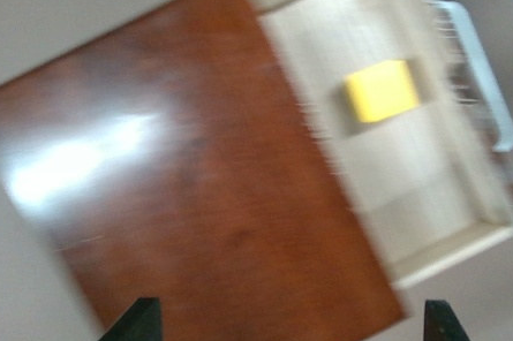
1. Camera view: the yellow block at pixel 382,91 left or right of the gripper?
Right.
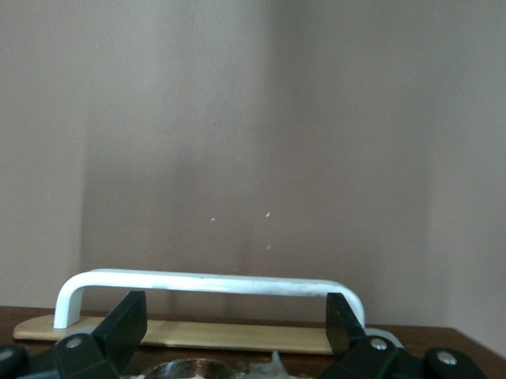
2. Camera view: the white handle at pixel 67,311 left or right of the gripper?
Left.
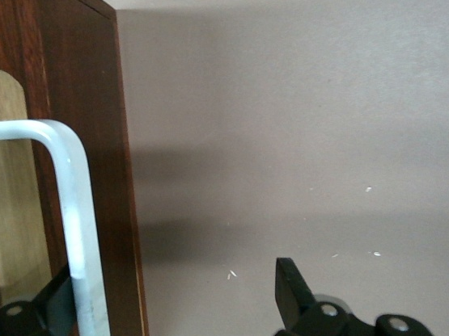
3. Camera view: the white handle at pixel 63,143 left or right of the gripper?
Left.
